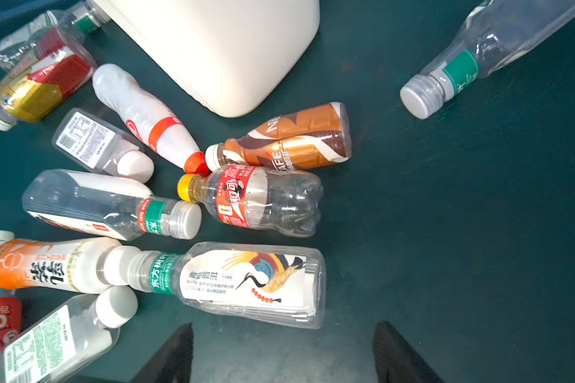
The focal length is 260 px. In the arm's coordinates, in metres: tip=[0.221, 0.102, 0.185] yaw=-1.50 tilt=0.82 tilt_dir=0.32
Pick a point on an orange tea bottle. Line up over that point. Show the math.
Orange tea bottle: at (303, 140)
Going straight down, the gripper lands at: (313, 309)
Gap right in the image ≈ -0.003 m
Gap up in the image ≈ 0.142 m
Image right, in the arm's axes = (cos(yaw), sin(yaw)) = (cos(-1.50), sin(-1.50)) = (0.071, -0.997)
Image up, in the arm's axes = (-sin(yaw), cos(yaw)) = (0.997, 0.071)
Move = gap right × image right + gap up × image up = -0.003 × (0.071, -0.997) + 0.142 × (0.997, 0.071) = (0.141, 0.013) m
Goal = tip + move = (0.221, 0.102) + (0.141, 0.013) = (0.362, 0.115) m
Length of the move = √(0.141² + 0.013²) = 0.142 m
Lined up to begin with (within 0.02 m)? 0.142 ≥ 0.02, so no
